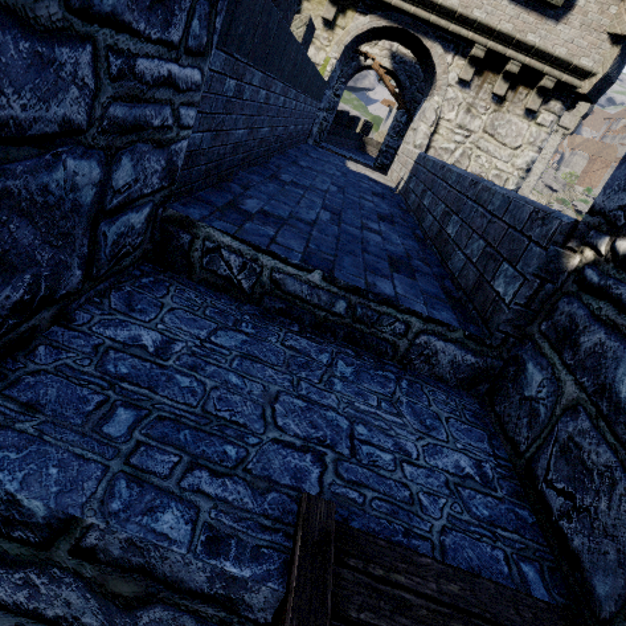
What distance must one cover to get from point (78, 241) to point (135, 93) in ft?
2.56

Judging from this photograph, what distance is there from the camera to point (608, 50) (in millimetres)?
9987

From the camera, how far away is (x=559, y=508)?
7.57ft

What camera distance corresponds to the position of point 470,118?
1133cm

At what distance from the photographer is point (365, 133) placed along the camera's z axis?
93.0 feet

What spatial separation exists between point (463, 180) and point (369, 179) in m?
5.19

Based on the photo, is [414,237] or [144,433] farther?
[414,237]

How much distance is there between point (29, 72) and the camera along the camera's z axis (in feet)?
4.28

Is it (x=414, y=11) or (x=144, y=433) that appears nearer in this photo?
(x=144, y=433)

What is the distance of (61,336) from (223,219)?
4.90ft

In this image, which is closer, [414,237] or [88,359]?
[88,359]

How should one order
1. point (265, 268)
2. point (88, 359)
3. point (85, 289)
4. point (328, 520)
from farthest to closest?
point (265, 268) > point (85, 289) > point (88, 359) > point (328, 520)

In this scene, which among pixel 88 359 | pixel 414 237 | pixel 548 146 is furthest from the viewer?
pixel 548 146

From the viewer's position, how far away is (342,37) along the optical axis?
35.1 feet

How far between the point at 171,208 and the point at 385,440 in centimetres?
216

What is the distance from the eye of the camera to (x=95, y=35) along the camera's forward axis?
1518mm

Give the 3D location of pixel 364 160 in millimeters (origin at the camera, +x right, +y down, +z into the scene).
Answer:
(2615, -7779, 20854)

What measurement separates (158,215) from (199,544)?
2.15 m

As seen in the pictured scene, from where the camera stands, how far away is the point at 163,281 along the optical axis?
3.05 metres

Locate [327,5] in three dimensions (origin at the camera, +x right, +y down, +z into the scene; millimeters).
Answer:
(379, -8064, 10372)

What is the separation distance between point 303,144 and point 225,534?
10.8 meters

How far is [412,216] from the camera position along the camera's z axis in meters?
7.23

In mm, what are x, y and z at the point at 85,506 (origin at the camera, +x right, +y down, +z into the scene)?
(-808, 676, 1575)
